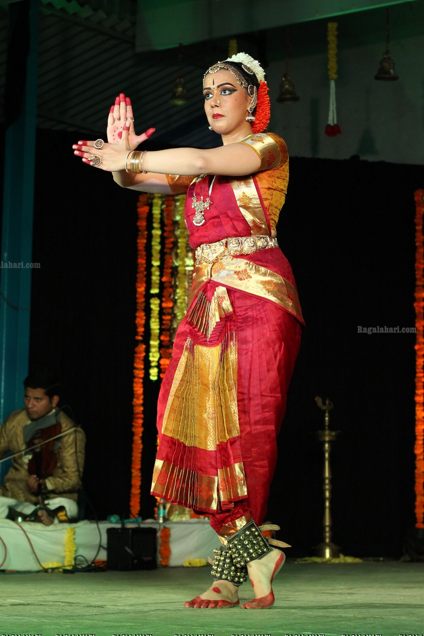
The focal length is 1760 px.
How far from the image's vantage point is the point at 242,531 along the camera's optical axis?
15.3ft

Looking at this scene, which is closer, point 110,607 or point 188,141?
point 110,607

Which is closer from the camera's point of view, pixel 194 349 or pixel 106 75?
pixel 194 349

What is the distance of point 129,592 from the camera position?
5.59 metres

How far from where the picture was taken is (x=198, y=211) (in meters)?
5.02

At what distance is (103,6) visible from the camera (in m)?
12.3

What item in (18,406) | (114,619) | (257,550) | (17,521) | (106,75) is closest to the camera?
(114,619)

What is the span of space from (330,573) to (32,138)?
4053mm

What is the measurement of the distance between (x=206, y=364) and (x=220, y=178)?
21.2 inches

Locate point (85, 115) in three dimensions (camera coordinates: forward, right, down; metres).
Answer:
(13.84, -1.00, -1.59)

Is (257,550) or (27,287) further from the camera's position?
(27,287)

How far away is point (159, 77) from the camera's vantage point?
14.0m

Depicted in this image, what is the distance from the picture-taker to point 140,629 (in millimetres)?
3443

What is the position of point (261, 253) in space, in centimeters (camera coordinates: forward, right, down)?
(496, 14, -18)

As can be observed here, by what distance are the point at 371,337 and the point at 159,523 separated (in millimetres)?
3091

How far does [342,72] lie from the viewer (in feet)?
44.6

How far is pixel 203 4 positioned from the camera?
38.8ft

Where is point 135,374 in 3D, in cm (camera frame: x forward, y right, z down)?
(1120, -49, 36)

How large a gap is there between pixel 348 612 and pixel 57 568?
15.0ft

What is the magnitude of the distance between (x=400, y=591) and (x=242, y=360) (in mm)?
1420

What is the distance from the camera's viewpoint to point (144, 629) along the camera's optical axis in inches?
135

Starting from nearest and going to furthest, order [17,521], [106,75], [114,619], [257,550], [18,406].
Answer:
[114,619], [257,550], [17,521], [18,406], [106,75]

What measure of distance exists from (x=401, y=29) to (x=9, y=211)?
366 centimetres
